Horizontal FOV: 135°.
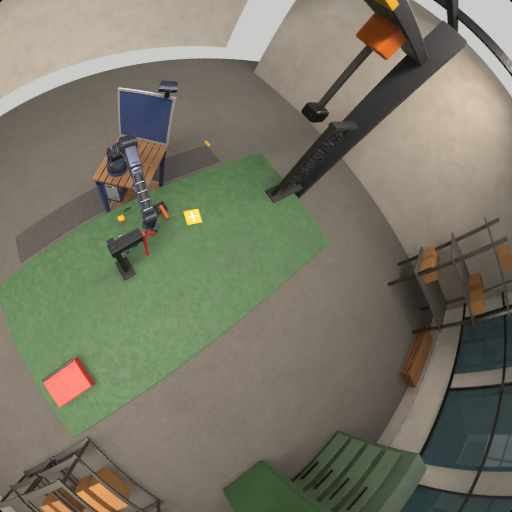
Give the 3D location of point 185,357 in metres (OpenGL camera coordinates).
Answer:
(-0.493, -0.710, -1.350)

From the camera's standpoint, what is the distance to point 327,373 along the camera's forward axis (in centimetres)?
266.9

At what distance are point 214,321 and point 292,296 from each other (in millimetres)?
1551

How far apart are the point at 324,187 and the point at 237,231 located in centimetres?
282.0

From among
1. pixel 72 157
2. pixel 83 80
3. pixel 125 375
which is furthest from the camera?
pixel 83 80

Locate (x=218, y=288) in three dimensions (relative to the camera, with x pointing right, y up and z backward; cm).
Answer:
(-28.5, -24.7, -162.1)

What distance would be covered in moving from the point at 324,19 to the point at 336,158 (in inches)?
176.72

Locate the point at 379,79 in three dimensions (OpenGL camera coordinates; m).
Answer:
(2.577, 3.683, -2.935)

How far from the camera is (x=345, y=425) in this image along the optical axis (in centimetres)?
247.3

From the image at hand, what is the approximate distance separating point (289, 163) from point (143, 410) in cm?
436.6

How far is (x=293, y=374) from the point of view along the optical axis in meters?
2.48

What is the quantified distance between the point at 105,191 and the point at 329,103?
5.03 metres

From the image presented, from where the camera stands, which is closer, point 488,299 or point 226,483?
point 226,483

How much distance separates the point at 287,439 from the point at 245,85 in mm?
7176

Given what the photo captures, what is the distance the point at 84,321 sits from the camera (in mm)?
1127

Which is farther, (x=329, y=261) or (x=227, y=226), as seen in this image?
(x=329, y=261)

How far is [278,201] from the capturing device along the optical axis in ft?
7.09

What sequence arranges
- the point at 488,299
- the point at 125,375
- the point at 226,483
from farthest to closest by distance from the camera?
1. the point at 488,299
2. the point at 226,483
3. the point at 125,375

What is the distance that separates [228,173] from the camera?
6.658ft

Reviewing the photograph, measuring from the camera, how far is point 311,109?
120.8 centimetres

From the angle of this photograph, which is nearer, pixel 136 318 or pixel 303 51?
pixel 136 318

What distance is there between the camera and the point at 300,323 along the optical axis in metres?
2.77

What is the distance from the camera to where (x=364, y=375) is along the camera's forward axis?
2.91m
